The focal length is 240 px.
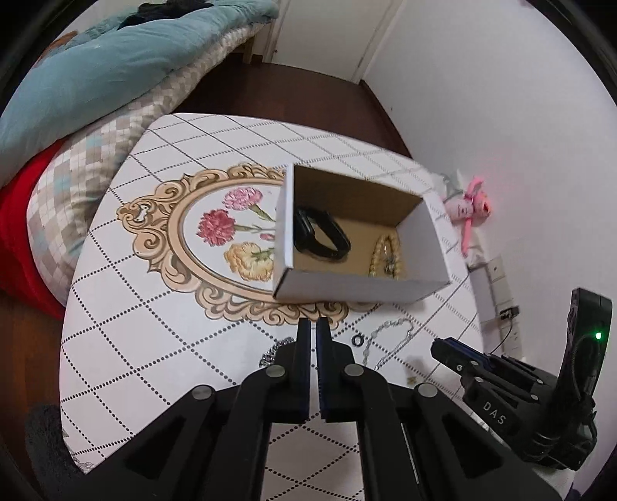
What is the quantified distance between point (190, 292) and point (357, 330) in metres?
0.171

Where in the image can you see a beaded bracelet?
[388, 253]

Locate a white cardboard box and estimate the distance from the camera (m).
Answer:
[359,287], 0.208 m

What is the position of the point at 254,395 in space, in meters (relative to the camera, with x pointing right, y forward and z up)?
(-0.018, 0.063, -0.041)

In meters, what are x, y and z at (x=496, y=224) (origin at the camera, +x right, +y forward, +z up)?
(0.680, 0.662, 0.136)

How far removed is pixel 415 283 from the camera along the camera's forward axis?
0.206 meters

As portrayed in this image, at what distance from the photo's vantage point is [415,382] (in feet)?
0.744

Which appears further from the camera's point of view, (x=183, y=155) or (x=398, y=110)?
(x=398, y=110)

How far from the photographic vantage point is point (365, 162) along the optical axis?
1.230ft

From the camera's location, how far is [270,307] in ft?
0.725

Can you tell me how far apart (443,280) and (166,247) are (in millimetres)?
293

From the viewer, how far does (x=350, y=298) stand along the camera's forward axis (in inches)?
9.31

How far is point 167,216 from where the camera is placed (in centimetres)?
22.6

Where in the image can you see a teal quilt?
(96, 77)

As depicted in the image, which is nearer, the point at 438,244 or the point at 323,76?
the point at 438,244

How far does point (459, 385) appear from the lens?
242 millimetres

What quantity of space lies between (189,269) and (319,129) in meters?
1.181

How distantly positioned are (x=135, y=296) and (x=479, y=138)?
114.4 centimetres

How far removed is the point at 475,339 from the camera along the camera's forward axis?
280 mm

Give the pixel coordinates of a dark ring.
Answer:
(358, 341)

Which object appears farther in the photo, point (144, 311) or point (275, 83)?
point (275, 83)

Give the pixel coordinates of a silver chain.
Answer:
[386,335]

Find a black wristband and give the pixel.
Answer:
[322,235]
